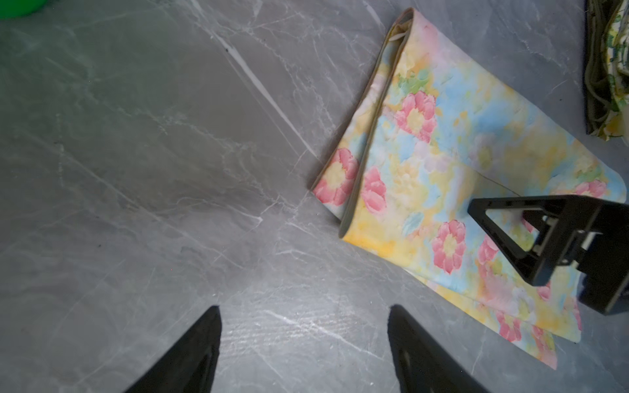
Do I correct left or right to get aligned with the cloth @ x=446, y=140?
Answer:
Right, as far as I can tell.
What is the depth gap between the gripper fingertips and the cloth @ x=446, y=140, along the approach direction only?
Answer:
152 millimeters.
